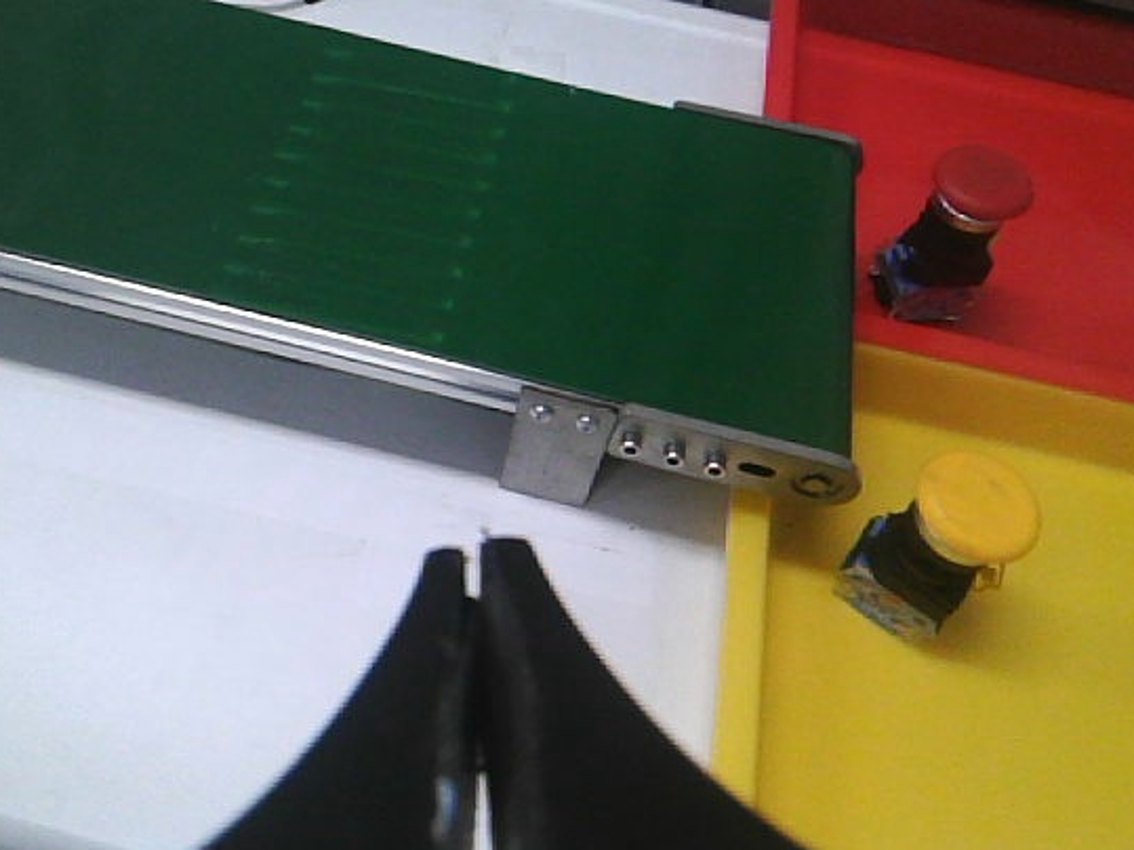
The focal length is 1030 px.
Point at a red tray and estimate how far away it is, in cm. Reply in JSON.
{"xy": [918, 66], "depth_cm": 56.0}
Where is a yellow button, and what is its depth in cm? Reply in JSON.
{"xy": [977, 508], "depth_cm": 31.8}
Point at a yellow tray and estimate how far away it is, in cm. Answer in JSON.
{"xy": [987, 745], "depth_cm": 35.3}
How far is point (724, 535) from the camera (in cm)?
39.2
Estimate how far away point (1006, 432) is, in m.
0.420
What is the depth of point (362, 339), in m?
0.346
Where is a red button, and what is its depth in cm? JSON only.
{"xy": [983, 181], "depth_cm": 40.0}
